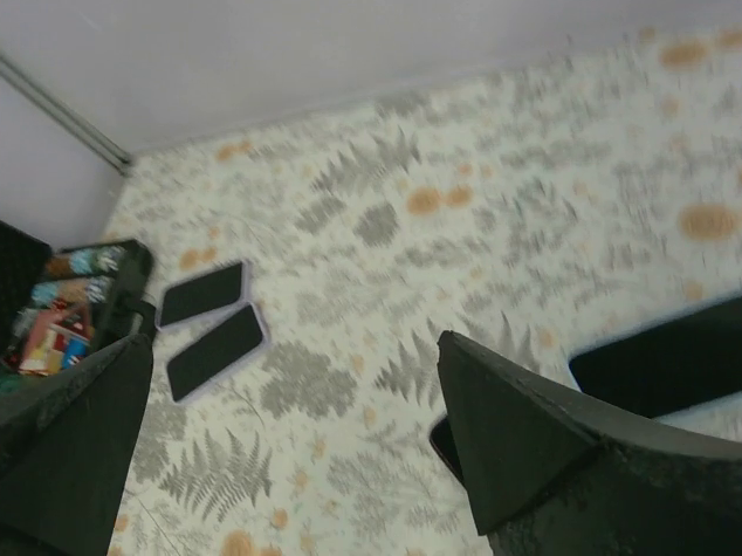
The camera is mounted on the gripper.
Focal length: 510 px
[request] How far are the gripper fingertips from the black phone near [709, 354]?
[reply] ~38.4 cm
